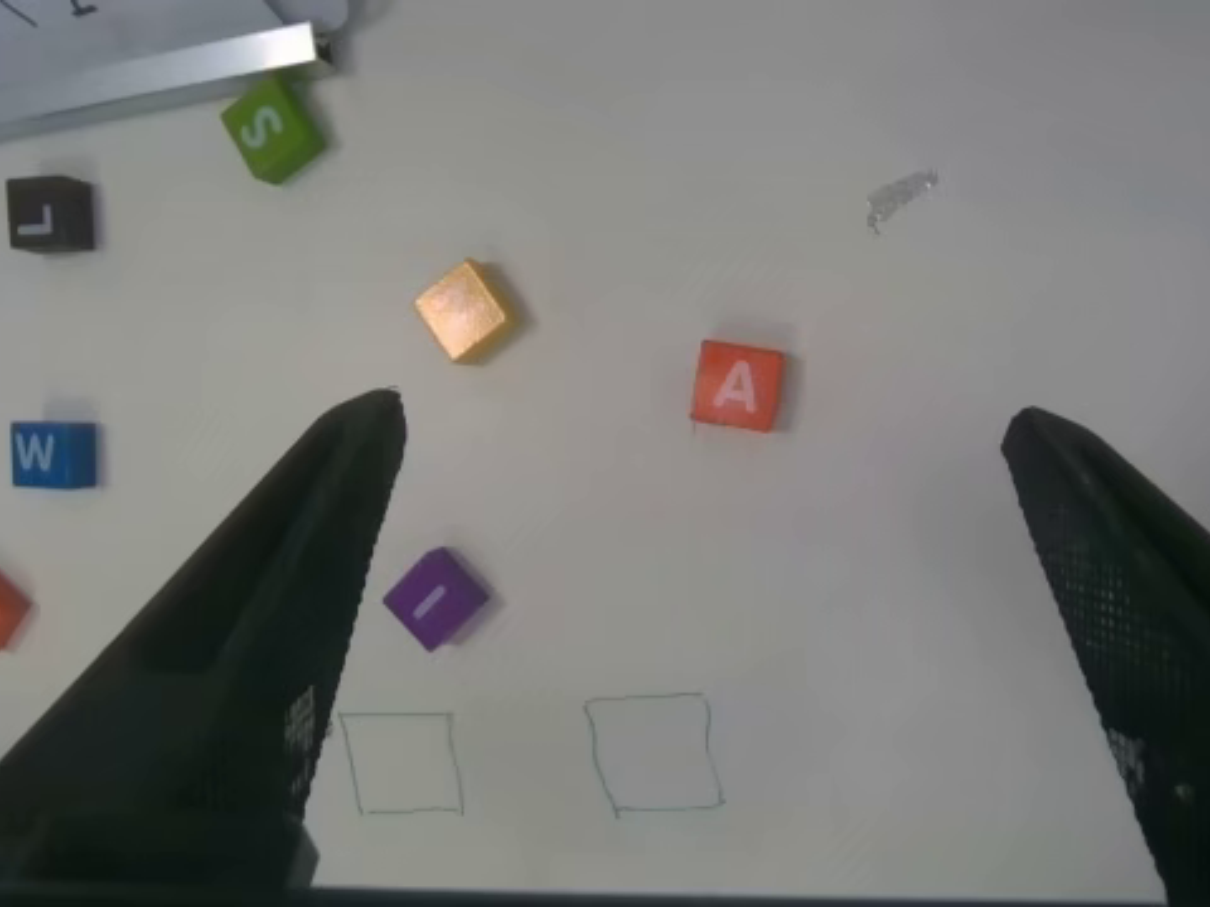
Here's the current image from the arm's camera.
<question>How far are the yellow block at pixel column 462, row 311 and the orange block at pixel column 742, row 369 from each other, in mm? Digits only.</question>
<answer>110</answer>
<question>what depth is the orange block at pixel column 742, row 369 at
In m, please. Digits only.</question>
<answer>0.298</answer>
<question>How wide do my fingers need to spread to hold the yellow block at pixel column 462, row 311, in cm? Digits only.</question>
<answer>3.0</answer>
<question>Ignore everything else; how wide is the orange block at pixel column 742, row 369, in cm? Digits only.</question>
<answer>3.1</answer>
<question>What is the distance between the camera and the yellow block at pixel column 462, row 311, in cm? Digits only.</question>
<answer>31.6</answer>
